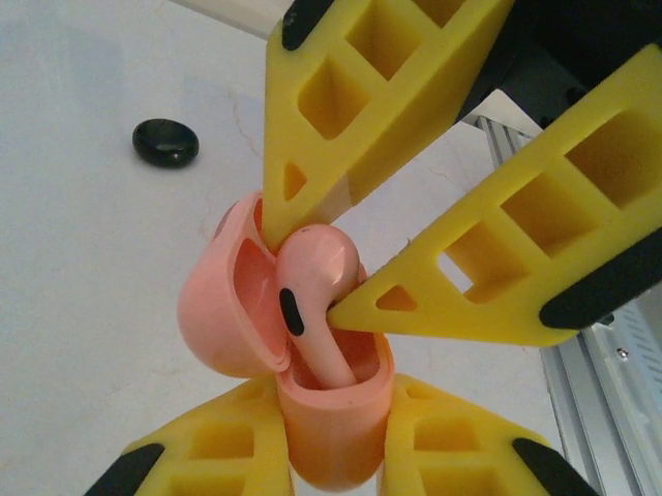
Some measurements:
1. depth of the white table located at (72, 309)
[centimeters]
21.1 cm
2. Looking at this photo, what's the depth of the open pink charging case located at (331, 459)? [centimeters]
6.8 cm
3. Need to know how much deeper point (468, 132) is than point (68, 41). [centimeters]
17.7 cm
4. distance from camera to point (572, 383)? [centimeters]
29.2 cm
5. For the log: distance between the open pink charging case located at (331, 459) and the white table located at (72, 309)? [centimeters]
19.7 cm
6. How far into the scene is point (514, 437), counting from the camera? [centimeters]
6.2 cm
7. Estimate the distance from the camera to point (144, 143). [centimeters]
30.1 cm
8. what depth is point (564, 47) at
[centimeters]
8.8 cm
